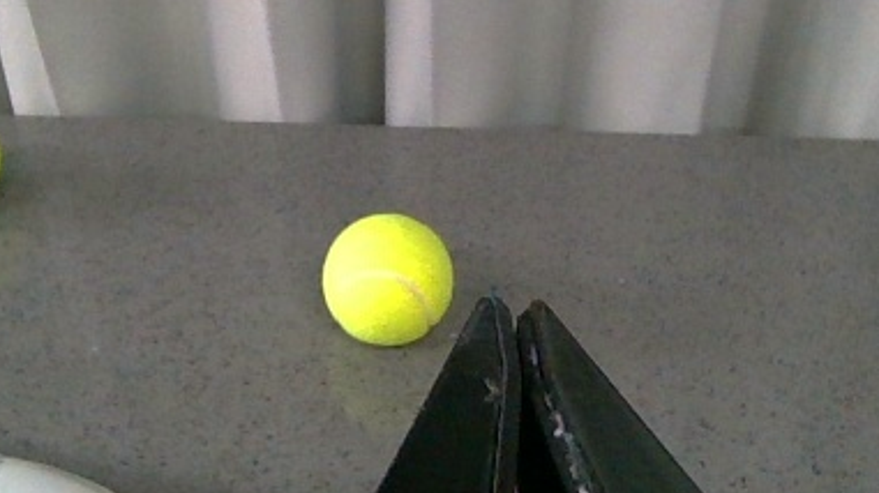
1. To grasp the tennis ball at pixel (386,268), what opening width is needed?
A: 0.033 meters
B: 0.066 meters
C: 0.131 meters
B
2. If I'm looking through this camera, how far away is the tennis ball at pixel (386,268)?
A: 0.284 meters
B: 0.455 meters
B
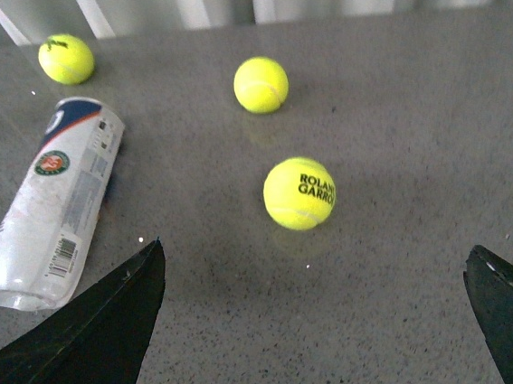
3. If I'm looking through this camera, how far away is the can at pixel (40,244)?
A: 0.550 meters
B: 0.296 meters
B
